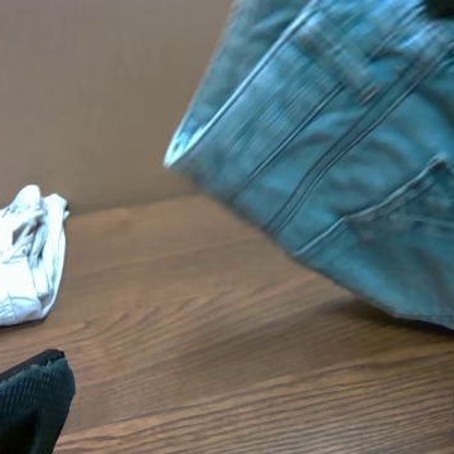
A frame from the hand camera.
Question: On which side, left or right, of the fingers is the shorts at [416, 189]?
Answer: right

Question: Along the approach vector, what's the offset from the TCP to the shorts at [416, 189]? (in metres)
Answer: 0.15

